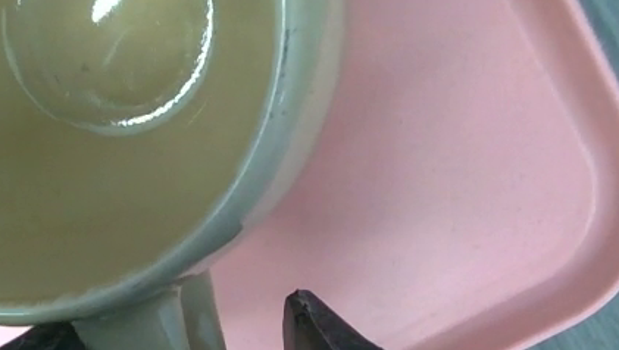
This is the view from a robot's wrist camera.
Distance (the surface at [149, 293], the surface at [103, 219]): 2.6 cm
the surface at [136, 88] camera distance: 14.8 cm
further back: the surface at [481, 209] or the surface at [103, 219]: the surface at [481, 209]
camera distance the surface at [515, 266] minus the surface at [149, 293]: 8.6 cm
depth at the surface at [168, 278]: 9.3 cm
the surface at [378, 140] z distance from camera: 17.1 cm
